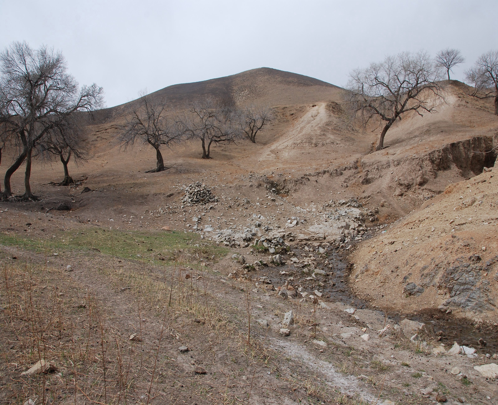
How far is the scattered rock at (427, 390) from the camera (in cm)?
361.7
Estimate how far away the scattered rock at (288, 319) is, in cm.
534.4
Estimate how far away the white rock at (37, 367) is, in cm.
293.2
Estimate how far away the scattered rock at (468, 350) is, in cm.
473.4
